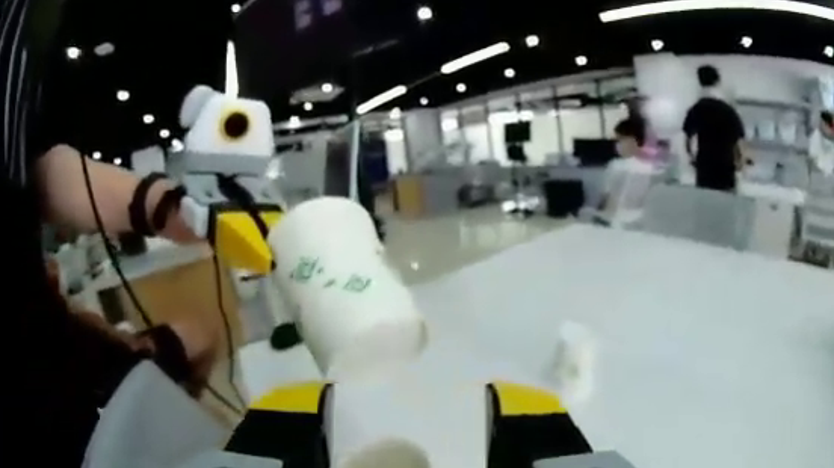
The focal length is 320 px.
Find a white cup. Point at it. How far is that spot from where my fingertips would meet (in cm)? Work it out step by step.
Where the fingertips would meet: pixel (432, 375), depth ≈ 12.8 cm
White cup: pixel (351, 305), depth ≈ 13.5 cm
Ahead = object depth - fingertip depth = 13.5 - 12.8 = 0.7 cm
Right of the fingertips ≈ -3.5 cm
Down from the fingertips ≈ -2.9 cm
Total distance = √(ahead² + right² + down²) = √(0.7² + (-3.5)² + (-2.9)²) = 4.6 cm
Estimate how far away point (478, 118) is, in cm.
541.6
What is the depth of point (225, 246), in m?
0.17
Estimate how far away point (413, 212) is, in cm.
557.5
